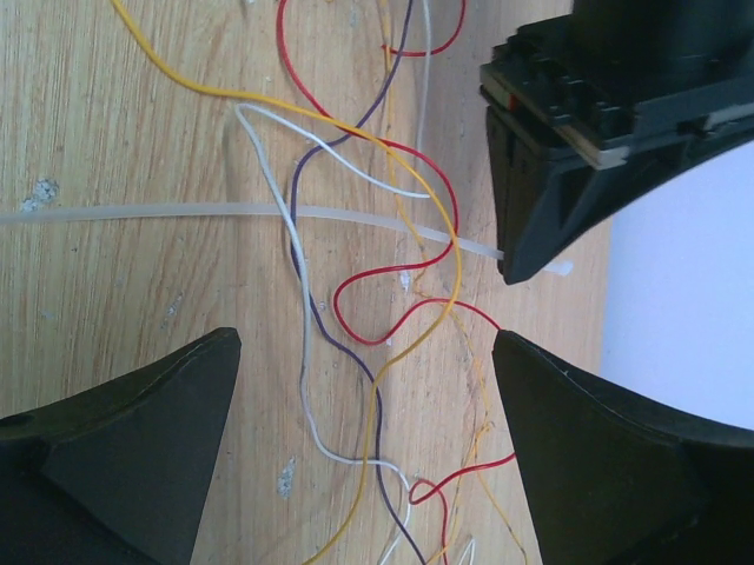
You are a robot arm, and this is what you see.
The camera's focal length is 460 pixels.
measured fingertip distance to the thin white plastic strip at (205,208): 7.1 cm
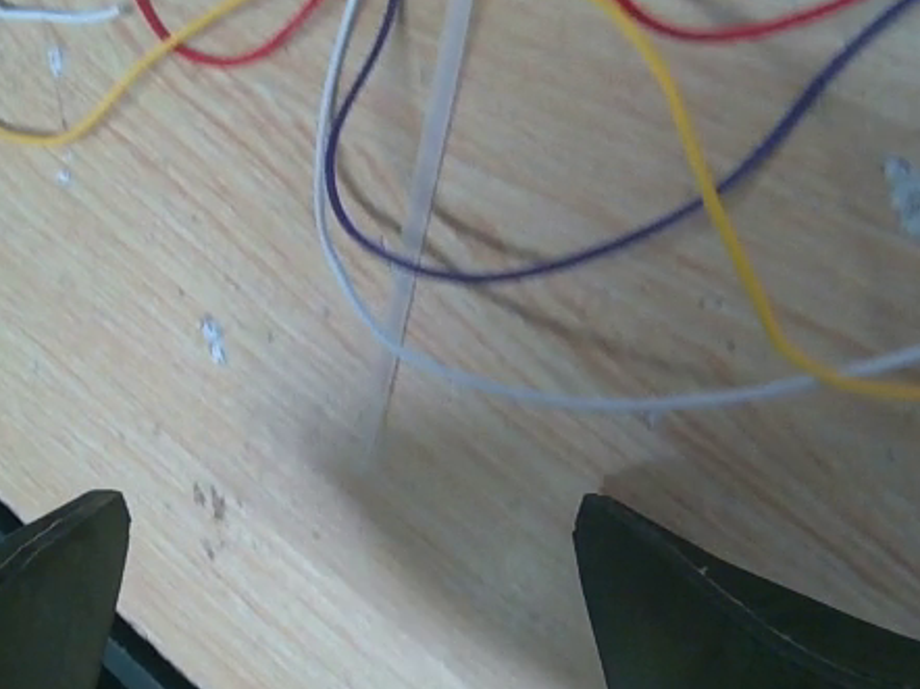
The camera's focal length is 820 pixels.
measured fingertip distance to the thin white plastic strip at (450,50): 9.3 cm
